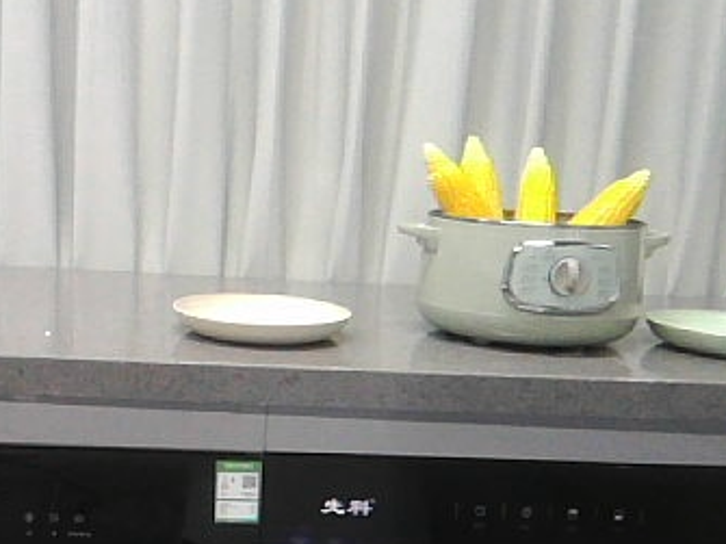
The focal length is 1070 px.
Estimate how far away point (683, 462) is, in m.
1.072
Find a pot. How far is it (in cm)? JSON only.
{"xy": [501, 278], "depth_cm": 110.9}
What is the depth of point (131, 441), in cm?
103.6
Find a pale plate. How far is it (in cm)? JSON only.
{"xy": [252, 326], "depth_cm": 107.8}
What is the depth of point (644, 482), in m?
1.076
